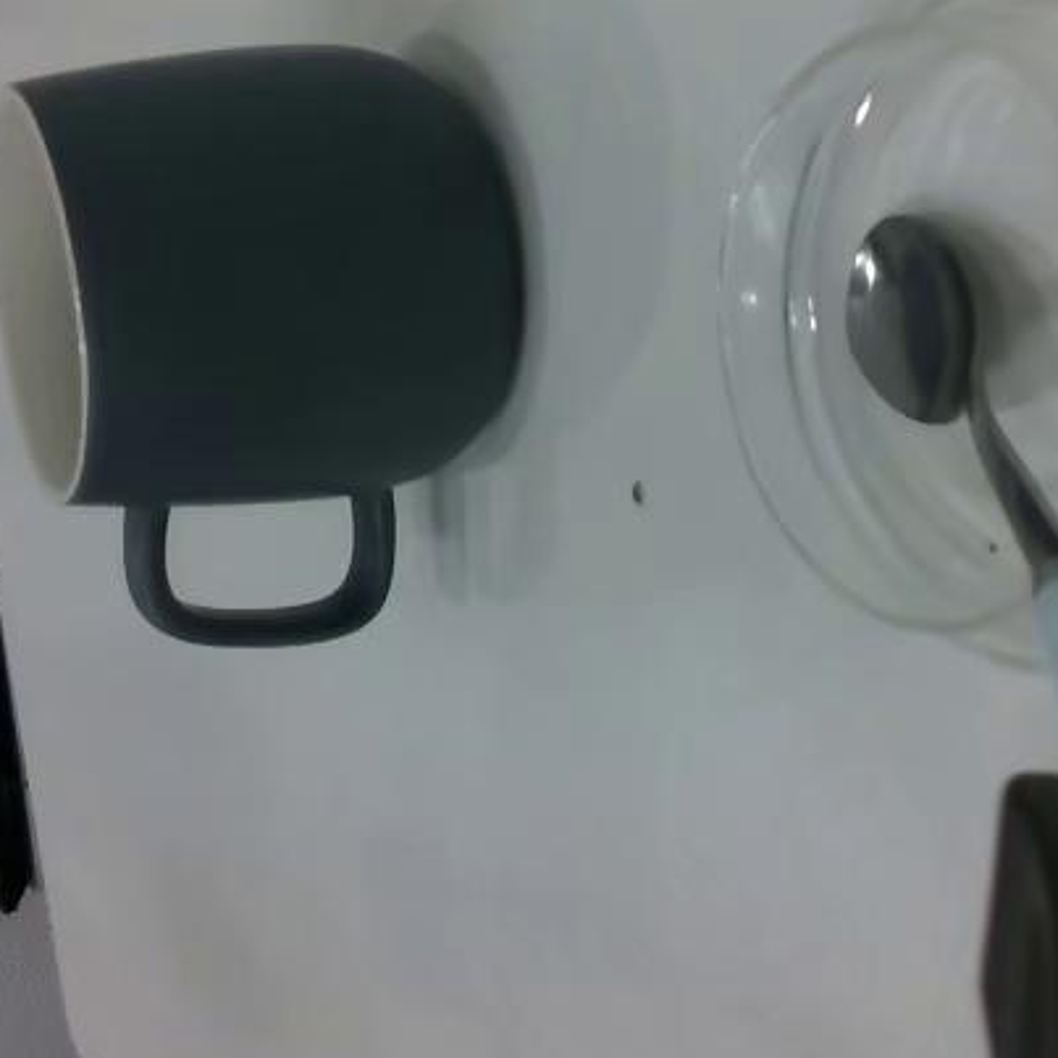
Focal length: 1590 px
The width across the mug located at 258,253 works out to 10.7 cm.
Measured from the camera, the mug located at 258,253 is 28.5 cm away.
